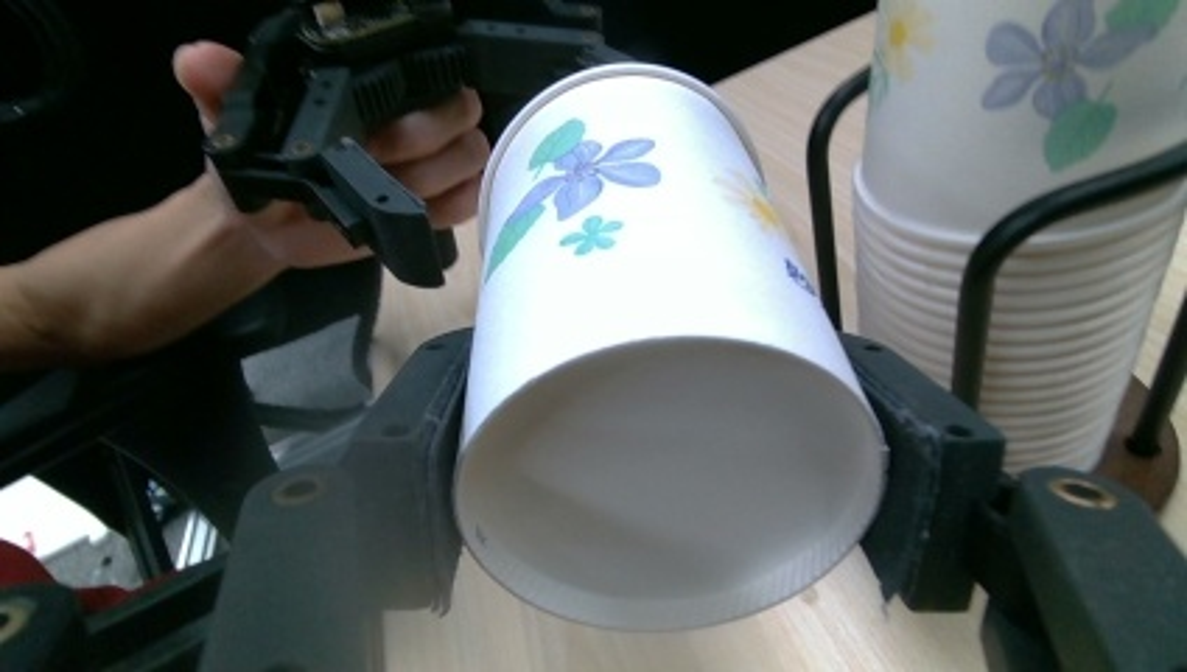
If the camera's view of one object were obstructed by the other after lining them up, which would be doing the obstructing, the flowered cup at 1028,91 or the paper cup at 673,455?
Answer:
the paper cup
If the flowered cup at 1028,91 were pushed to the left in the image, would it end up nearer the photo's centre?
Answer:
yes
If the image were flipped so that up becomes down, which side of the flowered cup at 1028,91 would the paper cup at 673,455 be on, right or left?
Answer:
left
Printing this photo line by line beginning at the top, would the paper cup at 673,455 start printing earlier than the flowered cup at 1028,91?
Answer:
no
